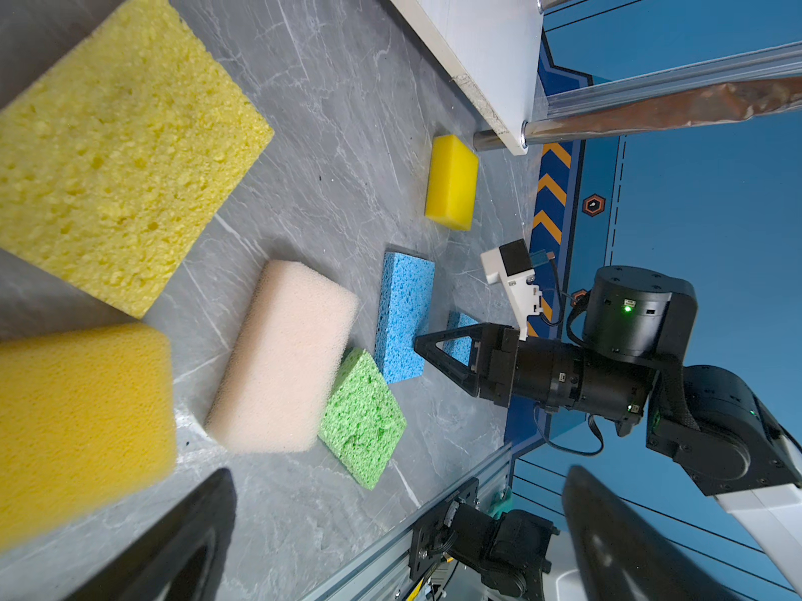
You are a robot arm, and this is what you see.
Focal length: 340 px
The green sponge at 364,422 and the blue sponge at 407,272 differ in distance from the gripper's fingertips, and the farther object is the blue sponge.
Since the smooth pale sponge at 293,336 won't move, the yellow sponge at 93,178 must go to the right in the image to meet it.
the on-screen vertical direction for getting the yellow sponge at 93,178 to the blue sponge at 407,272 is down
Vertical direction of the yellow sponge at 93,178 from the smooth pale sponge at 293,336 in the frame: up
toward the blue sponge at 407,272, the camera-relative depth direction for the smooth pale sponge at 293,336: farther
